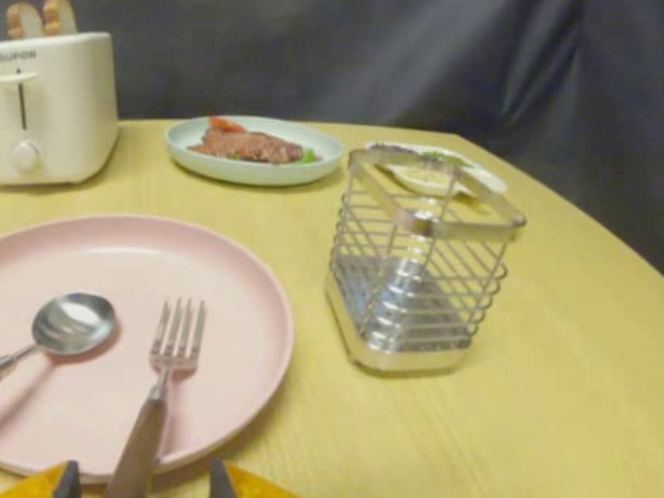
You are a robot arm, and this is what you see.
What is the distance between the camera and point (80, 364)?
The depth of point (80, 364) is 20.3 cm.

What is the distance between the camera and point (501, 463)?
The depth of point (501, 463) is 20.7 cm.

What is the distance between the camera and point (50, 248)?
The depth of point (50, 248) is 27.0 cm.

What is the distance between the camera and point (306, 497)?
The depth of point (306, 497) is 17.0 cm.

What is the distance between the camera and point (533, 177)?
The depth of point (533, 177) is 103.8 cm.

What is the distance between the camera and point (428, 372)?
The depth of point (428, 372) is 26.3 cm.

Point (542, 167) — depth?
The estimated depth of point (542, 167) from the camera is 102.8 cm.

